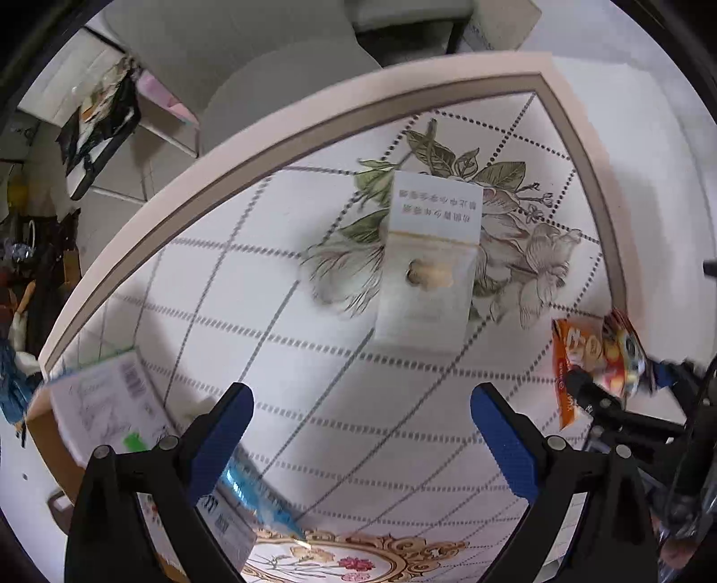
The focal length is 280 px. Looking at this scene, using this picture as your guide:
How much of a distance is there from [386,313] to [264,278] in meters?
0.08

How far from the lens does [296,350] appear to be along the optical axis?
0.18 meters

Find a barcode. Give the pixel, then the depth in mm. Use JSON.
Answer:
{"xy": [134, 380], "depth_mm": 178}

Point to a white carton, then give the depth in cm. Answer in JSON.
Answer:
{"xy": [426, 260], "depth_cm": 15.4}

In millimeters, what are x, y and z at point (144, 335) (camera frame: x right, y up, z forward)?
(-193, -27, 189)

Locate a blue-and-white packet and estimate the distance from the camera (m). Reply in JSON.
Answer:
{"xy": [251, 502], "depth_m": 0.187}

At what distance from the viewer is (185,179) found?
0.16 metres

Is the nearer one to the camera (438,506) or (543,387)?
(543,387)

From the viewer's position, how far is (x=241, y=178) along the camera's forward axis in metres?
0.16

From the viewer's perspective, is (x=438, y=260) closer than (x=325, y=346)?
Yes

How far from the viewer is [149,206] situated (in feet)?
0.55

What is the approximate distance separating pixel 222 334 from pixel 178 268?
63 millimetres

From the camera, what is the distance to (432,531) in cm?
20.2

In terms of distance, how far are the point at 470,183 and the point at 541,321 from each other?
0.11 metres

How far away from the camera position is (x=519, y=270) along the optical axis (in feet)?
0.52

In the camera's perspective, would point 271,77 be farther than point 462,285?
Yes

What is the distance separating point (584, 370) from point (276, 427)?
0.755 ft

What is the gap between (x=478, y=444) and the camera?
0.18 m

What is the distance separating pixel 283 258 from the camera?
169 millimetres

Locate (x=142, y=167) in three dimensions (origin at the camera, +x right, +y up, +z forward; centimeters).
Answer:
(-102.4, 64.4, 86.0)
